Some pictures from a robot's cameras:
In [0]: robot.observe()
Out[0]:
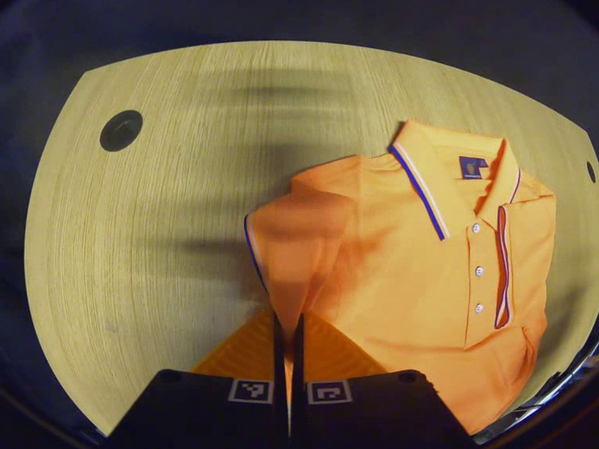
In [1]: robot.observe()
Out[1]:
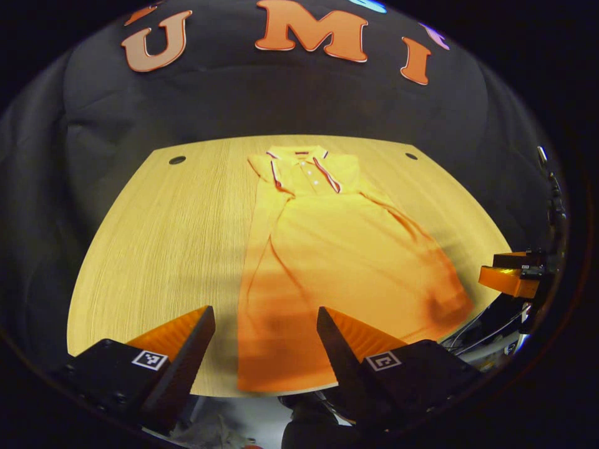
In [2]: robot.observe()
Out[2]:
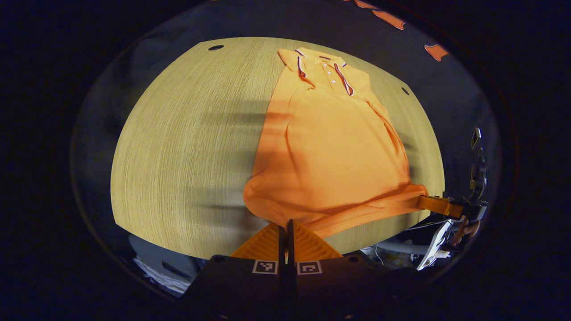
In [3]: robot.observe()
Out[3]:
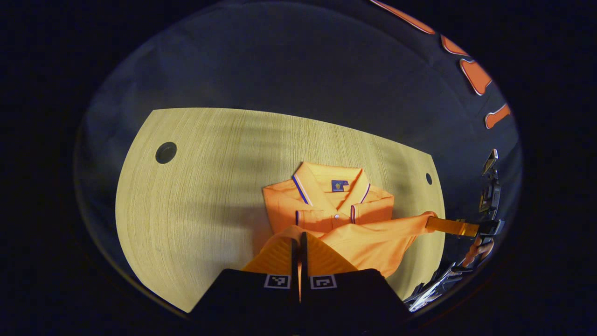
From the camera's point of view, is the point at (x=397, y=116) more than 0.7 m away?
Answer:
no
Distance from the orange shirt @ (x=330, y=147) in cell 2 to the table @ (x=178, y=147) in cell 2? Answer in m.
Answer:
0.268
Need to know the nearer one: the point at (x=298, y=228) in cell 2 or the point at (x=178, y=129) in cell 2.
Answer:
point at (x=298, y=228) in cell 2
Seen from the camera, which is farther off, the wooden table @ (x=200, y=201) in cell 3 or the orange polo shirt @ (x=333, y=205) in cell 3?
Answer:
orange polo shirt
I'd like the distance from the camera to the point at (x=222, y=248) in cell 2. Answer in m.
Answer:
0.165
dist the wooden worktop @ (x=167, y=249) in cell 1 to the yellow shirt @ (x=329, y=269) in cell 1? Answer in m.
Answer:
0.242
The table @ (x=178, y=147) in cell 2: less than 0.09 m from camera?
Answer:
no
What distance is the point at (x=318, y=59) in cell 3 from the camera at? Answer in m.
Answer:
0.191
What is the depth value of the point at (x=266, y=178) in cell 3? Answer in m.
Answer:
0.280
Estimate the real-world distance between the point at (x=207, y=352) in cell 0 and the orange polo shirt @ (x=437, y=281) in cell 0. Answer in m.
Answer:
0.221
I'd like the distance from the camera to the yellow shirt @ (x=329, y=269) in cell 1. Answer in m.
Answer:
0.252
